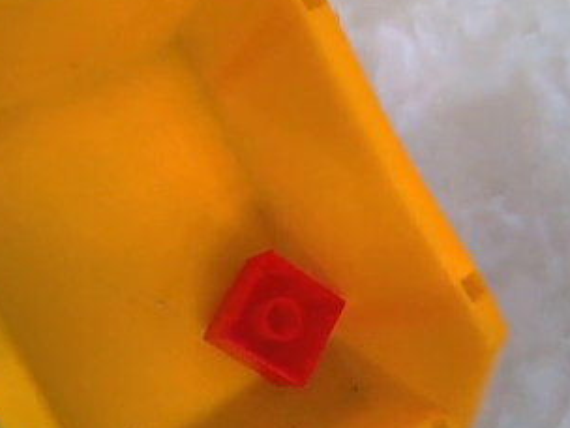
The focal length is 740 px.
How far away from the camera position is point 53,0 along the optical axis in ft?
0.59

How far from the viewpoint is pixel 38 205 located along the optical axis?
23.2cm

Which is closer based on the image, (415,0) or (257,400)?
(257,400)

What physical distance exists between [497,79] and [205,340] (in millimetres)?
170

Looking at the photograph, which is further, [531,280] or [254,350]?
[531,280]

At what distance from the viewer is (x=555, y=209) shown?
316mm

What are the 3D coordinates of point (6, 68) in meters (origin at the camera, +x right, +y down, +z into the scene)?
(-0.077, -0.040, 0.206)

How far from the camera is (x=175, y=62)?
257 millimetres

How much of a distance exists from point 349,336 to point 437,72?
120 millimetres

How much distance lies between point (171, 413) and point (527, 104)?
7.86 inches

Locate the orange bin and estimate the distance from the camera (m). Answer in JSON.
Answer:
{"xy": [360, 134], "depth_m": 0.199}

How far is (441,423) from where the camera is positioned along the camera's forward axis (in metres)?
0.22

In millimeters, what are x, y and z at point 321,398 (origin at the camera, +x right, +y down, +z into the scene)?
(13, 64, 255)

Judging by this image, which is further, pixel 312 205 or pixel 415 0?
pixel 415 0

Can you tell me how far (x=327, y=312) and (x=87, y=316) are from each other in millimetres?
76

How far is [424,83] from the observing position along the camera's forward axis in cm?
30.1

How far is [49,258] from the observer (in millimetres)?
230

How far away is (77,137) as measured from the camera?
0.790ft
